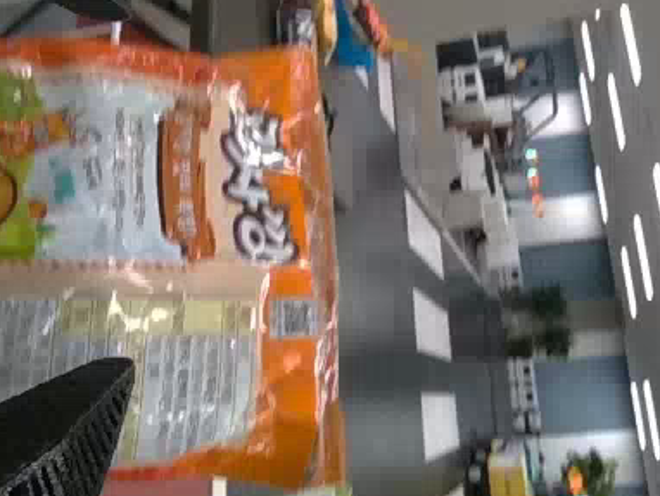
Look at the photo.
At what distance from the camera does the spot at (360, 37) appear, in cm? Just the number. 152.9
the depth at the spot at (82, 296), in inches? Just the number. 8.2
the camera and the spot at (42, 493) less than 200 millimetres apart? Yes
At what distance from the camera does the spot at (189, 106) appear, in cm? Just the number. 23.8
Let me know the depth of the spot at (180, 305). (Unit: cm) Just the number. 21.9
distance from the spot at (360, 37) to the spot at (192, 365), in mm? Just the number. 1412
